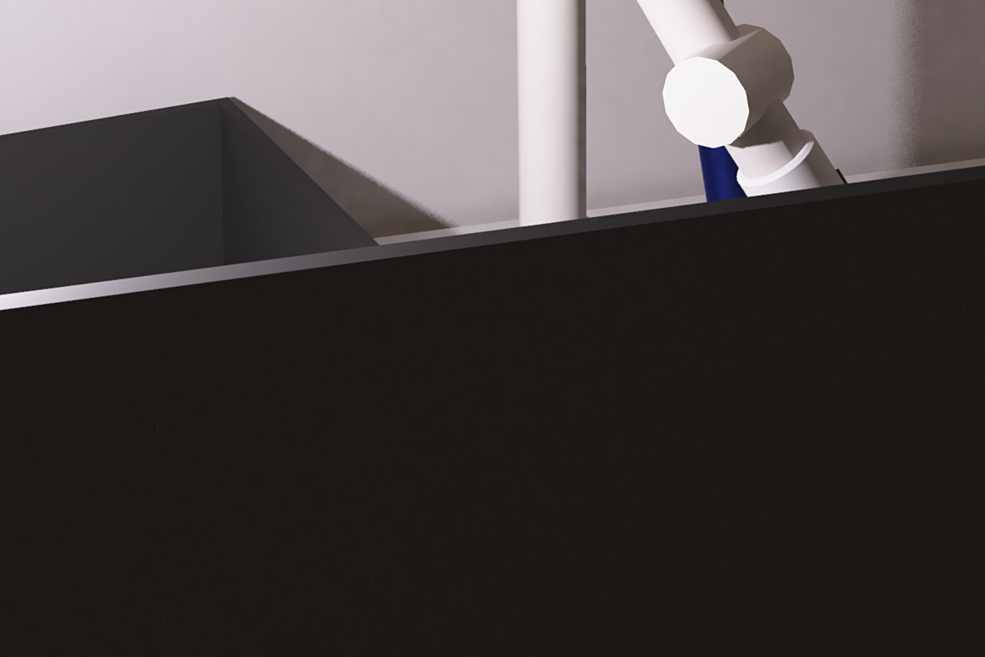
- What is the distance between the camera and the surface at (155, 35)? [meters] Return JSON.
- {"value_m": 3.25}
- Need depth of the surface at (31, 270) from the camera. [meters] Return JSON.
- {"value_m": 3.25}
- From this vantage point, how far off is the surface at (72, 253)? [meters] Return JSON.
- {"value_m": 3.26}
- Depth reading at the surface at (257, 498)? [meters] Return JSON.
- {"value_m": 2.28}
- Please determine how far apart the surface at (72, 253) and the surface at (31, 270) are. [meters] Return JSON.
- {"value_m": 0.04}
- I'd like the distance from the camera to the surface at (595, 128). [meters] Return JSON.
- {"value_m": 3.45}
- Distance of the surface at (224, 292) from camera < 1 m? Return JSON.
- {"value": false}
